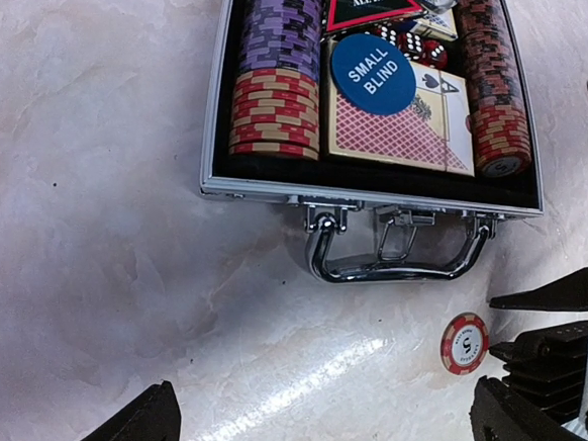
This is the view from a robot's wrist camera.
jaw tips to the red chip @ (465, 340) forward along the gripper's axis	9.3 cm
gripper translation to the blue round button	2.7 cm to the right; 8.2 cm up; 12.3 cm forward
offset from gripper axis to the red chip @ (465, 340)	9.3 cm to the right; 6.8 cm down
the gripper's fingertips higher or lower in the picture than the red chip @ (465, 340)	lower
